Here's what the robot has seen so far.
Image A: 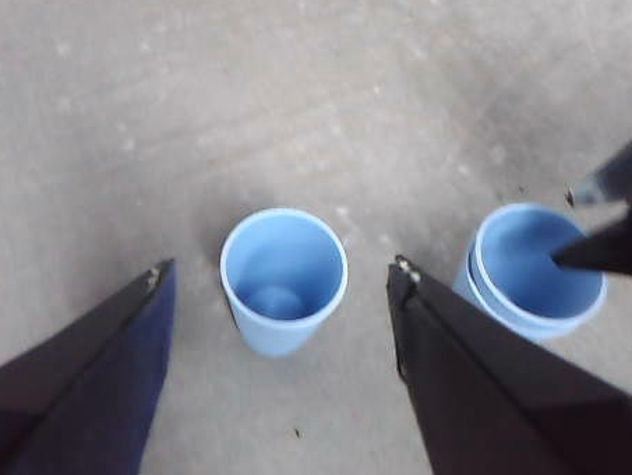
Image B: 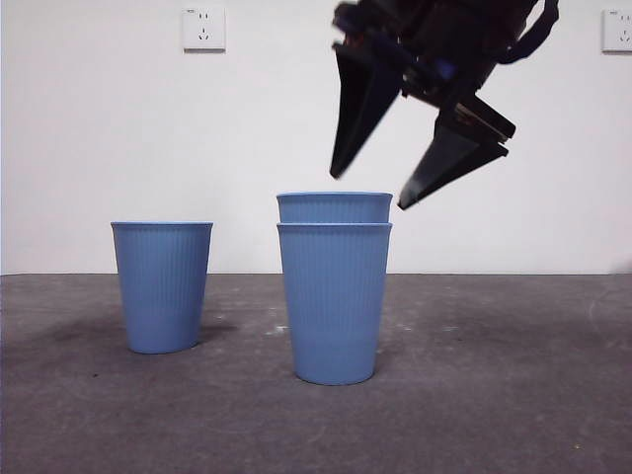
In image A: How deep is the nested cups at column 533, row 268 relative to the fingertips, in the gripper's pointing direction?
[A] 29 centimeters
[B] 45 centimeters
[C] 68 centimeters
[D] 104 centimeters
[A]
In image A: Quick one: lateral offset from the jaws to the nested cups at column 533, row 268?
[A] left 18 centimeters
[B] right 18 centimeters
[B]
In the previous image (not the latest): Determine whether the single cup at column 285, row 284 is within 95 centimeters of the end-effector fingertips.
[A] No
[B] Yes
[B]
